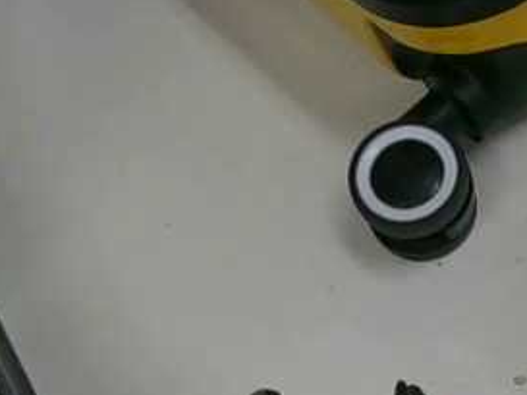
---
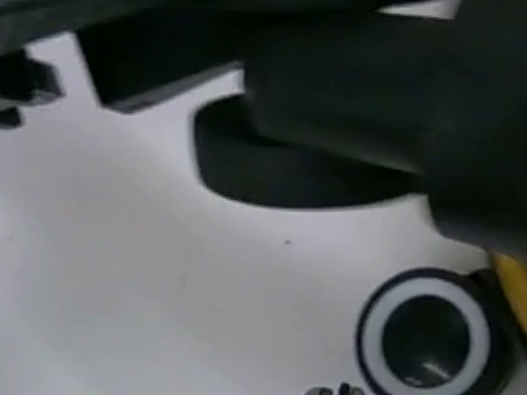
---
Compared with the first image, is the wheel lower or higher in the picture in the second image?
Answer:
lower
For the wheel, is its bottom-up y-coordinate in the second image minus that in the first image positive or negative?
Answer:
negative
